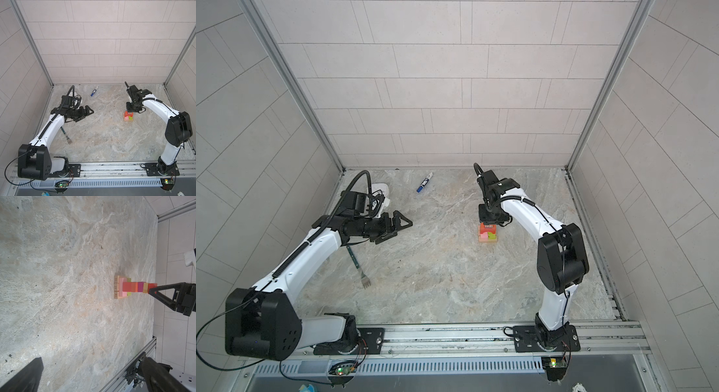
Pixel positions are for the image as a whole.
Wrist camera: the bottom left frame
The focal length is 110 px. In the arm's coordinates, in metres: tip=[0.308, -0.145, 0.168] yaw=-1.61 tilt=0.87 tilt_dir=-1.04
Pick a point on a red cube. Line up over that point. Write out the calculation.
Red cube: at (152, 285)
Spot straight below the gripper: (31, 327)
Gap right in the picture: about 0.324 m
Gap up in the picture: about 0.084 m
Picture right, in the arm's axes = (cos(yaw), sin(yaw)) = (cos(-1.61), sin(-1.61)) = (-0.039, -0.999)
Picture up, in the arm's axes = (-sin(yaw), cos(yaw)) = (0.999, -0.039)
Move = gap right * picture right + gap up * picture up = 0.324 * (-0.039, -0.999) + 0.084 * (0.999, -0.039) = (0.071, -0.327) m
New position = tip + move = (0.308, -0.145) + (0.071, -0.327) = (0.379, -0.472) m
Length of the move = sqrt(0.071^2 + (-0.327)^2) = 0.335 m
Lined up already (within 0.02 m)? 0.335 >= 0.02, so no
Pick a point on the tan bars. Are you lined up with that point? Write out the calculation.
Tan bars: at (116, 286)
Spot straight below the gripper: (31, 327)
Gap right in the picture: about 0.270 m
Gap up in the picture: about 0.083 m
Picture right, in the arm's axes = (cos(yaw), sin(yaw)) = (cos(-1.61), sin(-1.61)) = (-0.039, -0.999)
Picture up, in the arm's axes = (-sin(yaw), cos(yaw)) = (0.999, -0.039)
Move = gap right * picture right + gap up * picture up = 0.270 * (-0.039, -0.999) + 0.083 * (0.999, -0.039) = (0.072, -0.273) m
New position = tip + move = (0.308, -0.145) + (0.072, -0.273) = (0.380, -0.418) m
Length of the move = sqrt(0.072^2 + (-0.273)^2) = 0.282 m
Lined up (within 0.02 m)? 0.282 >= 0.02, so no
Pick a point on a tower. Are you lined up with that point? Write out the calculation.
Tower: at (131, 286)
Spot straight below the gripper: (31, 327)
Gap right in the picture: about 0.305 m
Gap up in the picture: about 0.082 m
Picture right, in the arm's axes = (cos(yaw), sin(yaw)) = (cos(-1.61), sin(-1.61)) = (-0.039, -0.999)
Picture up, in the arm's axes = (-sin(yaw), cos(yaw)) = (0.999, -0.039)
Move = gap right * picture right + gap up * picture up = 0.305 * (-0.039, -0.999) + 0.082 * (0.999, -0.039) = (0.070, -0.308) m
New position = tip + move = (0.308, -0.145) + (0.070, -0.308) = (0.378, -0.453) m
Length of the move = sqrt(0.070^2 + (-0.308)^2) = 0.316 m
Lined up (within 0.02 m)? 0.316 >= 0.02, so no
